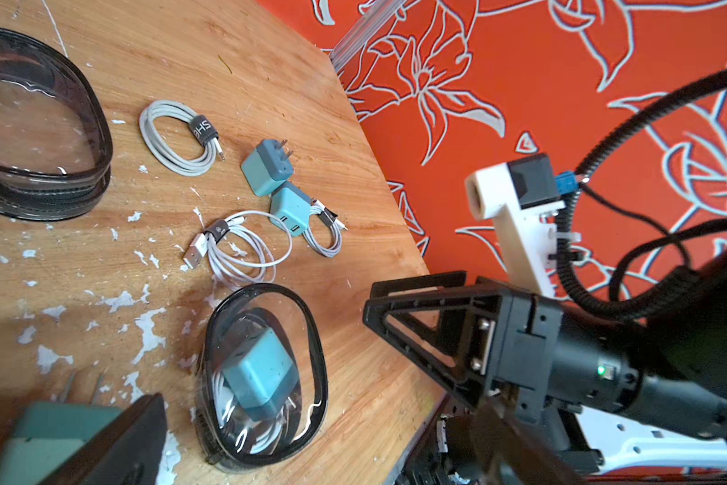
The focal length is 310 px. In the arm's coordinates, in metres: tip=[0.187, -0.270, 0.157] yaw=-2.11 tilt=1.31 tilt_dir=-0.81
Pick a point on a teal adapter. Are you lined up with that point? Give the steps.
Teal adapter: pixel (268, 169)
Going straight down, the gripper lands at: (140, 463)
Gap right in the image ≈ 0.023 m
Gap up in the image ≈ 0.238 m
Image right, in the arm's axes = (cos(yaw), sin(yaw)) = (cos(-2.11), sin(-2.11)) = (-0.513, -0.858)
Image up, in the arm's axes = (-sin(yaw), cos(yaw)) = (0.858, -0.513)
Move = gap right * image right + gap up * image up = 0.023 * (-0.513, -0.858) + 0.238 * (0.858, -0.513) = (0.192, -0.142) m
Target = tip + move = (0.187, -0.270) + (0.192, -0.142) = (0.379, -0.412) m
Distance to move = sqrt(0.192^2 + (-0.142)^2) = 0.239 m
Lined up (within 0.02 m)? 0.239 >= 0.02, so no
